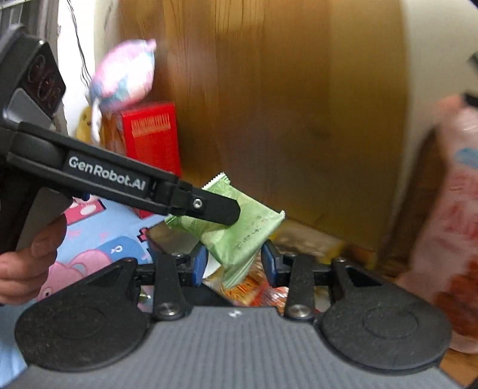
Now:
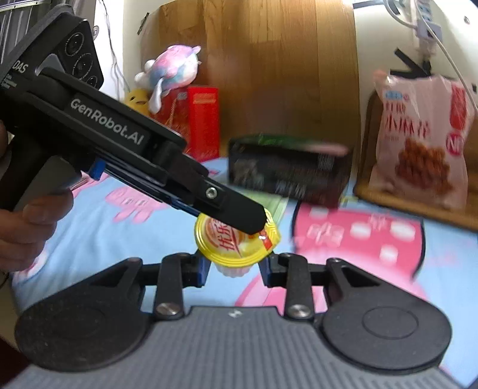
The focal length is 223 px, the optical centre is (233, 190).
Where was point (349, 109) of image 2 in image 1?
[382, 159]
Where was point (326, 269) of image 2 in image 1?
on the gripper
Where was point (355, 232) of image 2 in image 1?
out of view
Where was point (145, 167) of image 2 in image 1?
on the gripper
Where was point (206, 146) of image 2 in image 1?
hidden
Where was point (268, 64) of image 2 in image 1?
[245, 65]
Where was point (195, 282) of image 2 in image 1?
on the gripper
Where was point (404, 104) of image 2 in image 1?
out of view
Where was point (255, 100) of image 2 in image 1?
[227, 125]
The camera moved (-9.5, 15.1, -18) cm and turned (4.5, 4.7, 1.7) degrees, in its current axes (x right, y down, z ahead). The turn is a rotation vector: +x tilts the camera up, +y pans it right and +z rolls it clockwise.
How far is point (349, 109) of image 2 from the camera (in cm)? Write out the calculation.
Match in image 1: (382, 159)
Lens distortion: too large to triangulate
Depth by eye ≈ 40.9 cm
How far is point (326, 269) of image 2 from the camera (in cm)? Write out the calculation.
Match in image 1: it moves with the camera, so can't triangulate
Depth by eye ≈ 8.3 cm
